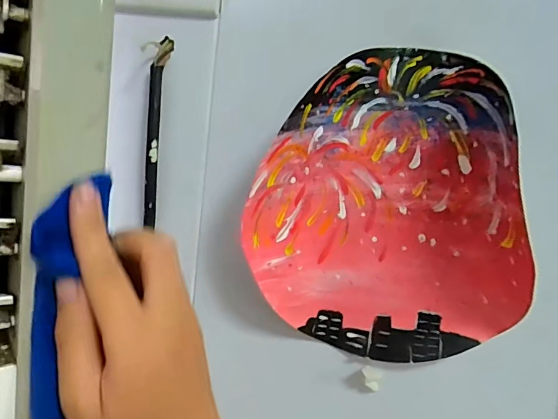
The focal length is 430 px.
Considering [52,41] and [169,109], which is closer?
[52,41]

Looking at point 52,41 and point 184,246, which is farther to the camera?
point 184,246

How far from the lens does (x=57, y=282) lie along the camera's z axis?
0.649ft

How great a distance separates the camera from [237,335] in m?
0.513

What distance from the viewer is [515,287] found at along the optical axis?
0.423 meters

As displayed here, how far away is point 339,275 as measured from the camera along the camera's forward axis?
478mm

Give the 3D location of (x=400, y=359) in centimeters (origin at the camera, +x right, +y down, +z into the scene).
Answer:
(12.8, 15.8, 46.4)

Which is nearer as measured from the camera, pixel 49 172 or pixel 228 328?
pixel 49 172

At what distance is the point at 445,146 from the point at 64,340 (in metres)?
0.386

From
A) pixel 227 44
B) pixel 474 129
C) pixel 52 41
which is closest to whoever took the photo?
pixel 52 41

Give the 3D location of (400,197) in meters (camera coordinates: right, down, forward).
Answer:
(0.127, -0.013, 0.462)

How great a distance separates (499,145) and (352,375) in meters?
0.278

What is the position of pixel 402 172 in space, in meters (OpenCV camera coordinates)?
(0.128, -0.038, 0.460)

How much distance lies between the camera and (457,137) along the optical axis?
1.435 feet

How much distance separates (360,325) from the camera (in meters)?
0.482

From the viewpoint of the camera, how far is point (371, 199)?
1.528ft

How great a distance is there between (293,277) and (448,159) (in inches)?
7.81

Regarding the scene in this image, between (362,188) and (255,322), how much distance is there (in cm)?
19.9

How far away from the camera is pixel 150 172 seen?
1.581 ft

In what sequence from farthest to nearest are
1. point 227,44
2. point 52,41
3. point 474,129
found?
point 227,44
point 474,129
point 52,41

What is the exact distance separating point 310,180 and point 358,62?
0.409 feet

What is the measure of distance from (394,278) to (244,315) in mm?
175

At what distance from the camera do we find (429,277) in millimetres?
464
